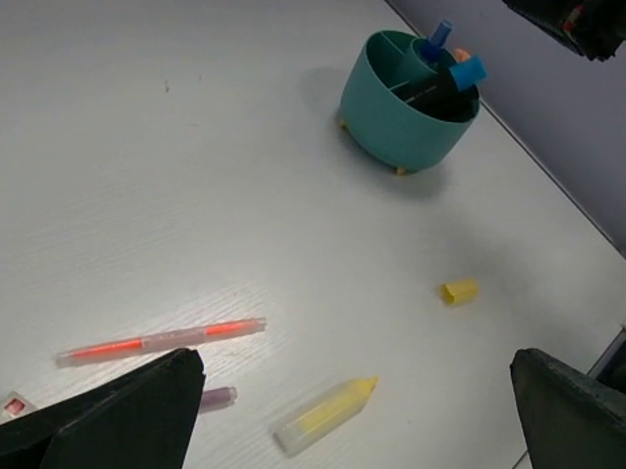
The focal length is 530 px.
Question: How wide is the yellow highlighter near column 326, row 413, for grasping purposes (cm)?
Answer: About 2.7cm across.

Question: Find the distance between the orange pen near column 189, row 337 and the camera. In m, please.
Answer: Depth: 0.401m.

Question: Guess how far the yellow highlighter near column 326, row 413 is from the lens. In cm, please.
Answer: About 41.3cm.

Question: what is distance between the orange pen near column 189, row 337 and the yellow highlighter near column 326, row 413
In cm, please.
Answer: It's about 12.1cm.

